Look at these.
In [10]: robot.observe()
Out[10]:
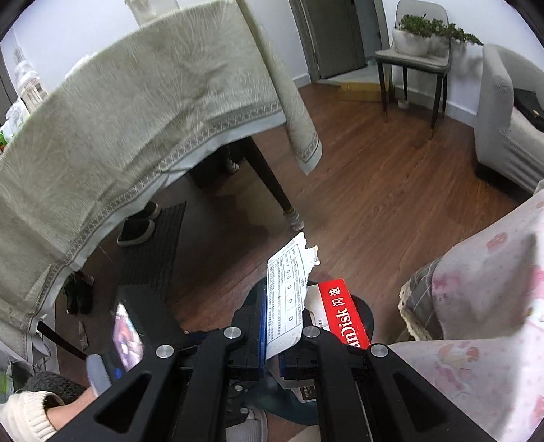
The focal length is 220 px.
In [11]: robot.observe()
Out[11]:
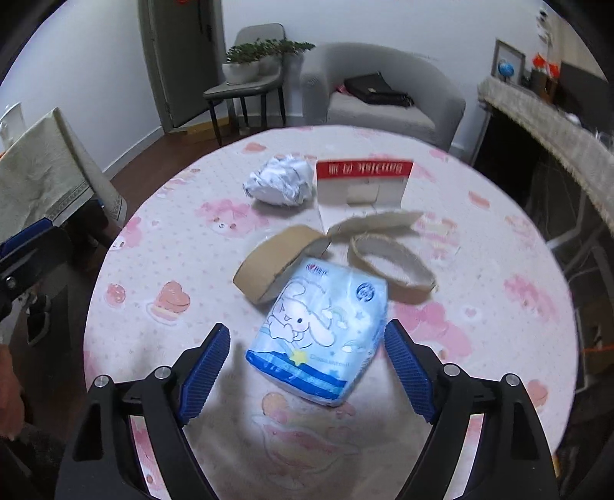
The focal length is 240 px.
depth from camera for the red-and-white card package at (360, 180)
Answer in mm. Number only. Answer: 173
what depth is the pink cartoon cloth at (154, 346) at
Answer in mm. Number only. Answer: 125
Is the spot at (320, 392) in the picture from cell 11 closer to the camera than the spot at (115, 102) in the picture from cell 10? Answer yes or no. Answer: Yes
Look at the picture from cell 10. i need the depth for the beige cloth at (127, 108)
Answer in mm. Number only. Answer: 254
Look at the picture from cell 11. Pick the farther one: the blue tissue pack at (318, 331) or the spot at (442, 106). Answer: spot at (442, 106)
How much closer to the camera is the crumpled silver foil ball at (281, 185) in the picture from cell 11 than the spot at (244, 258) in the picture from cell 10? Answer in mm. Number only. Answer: 588
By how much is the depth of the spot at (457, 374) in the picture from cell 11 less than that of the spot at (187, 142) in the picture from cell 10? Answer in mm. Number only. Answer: 290
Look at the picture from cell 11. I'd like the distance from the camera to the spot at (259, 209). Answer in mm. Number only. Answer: 200
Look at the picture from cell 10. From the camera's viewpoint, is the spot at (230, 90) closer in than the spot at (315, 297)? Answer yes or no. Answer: No
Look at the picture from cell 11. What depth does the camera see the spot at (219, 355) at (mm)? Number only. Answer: 97
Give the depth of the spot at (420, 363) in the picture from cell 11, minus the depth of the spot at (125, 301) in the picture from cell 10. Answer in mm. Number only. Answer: -53
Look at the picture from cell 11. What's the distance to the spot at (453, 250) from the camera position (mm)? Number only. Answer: 170
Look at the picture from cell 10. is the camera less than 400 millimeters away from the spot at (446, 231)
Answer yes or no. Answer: No
